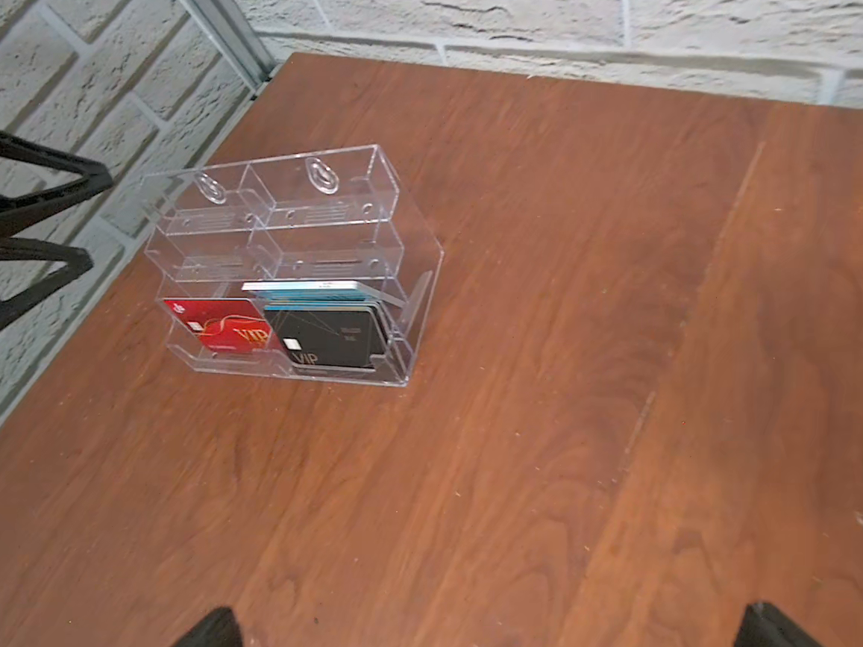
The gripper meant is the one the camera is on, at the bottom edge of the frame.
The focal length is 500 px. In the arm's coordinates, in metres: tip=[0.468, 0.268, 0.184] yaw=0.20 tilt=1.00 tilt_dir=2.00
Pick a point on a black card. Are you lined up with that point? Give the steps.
Black card: at (327, 336)
Where the gripper would land if lowered straight down: (608, 635)
Gap right in the image ≈ -0.157 m
Gap up in the image ≈ 0.161 m
Image right, in the arm's axes = (cos(yaw), sin(yaw)) = (cos(0.20), sin(0.20)) = (0.980, 0.199)
Image up, in the arm's axes = (-sin(yaw), cos(yaw)) = (-0.199, 0.980)
Move = gap right · image right + gap up · image up = -0.157 · (0.980, 0.199) + 0.161 · (-0.199, 0.980) = (-0.186, 0.127) m
Goal = tip + move = (0.468, 0.268) + (-0.186, 0.127) = (0.282, 0.395) m
Length of the move = √((-0.186)² + 0.127²) = 0.225 m
Lined up (within 0.02 m)? 0.225 ≥ 0.02, so no
